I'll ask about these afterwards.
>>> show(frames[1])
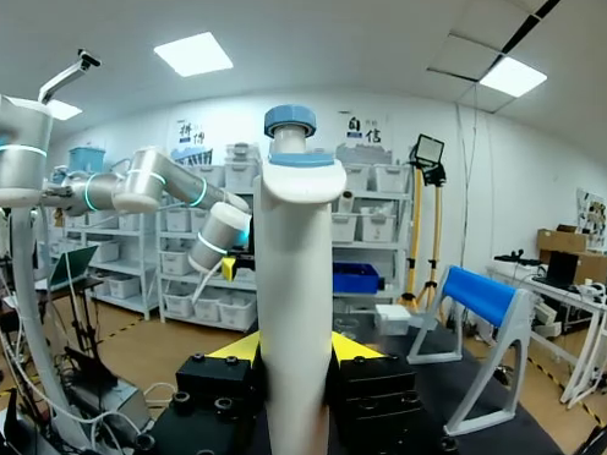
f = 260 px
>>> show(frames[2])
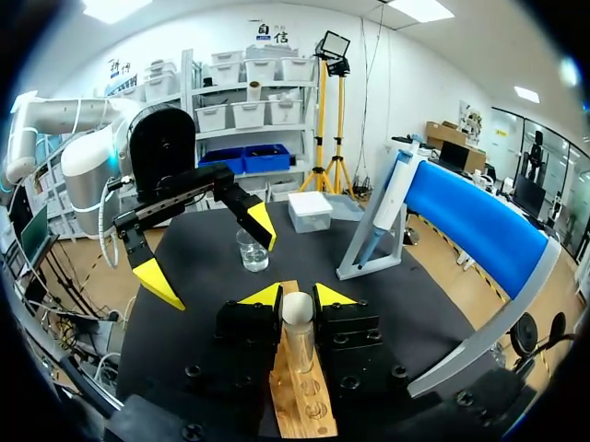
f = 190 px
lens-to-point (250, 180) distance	7 feet
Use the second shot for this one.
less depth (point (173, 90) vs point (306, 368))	point (306, 368)
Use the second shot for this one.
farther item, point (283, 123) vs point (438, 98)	point (438, 98)
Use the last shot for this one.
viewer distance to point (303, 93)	6 feet
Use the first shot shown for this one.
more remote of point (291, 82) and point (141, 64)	point (291, 82)
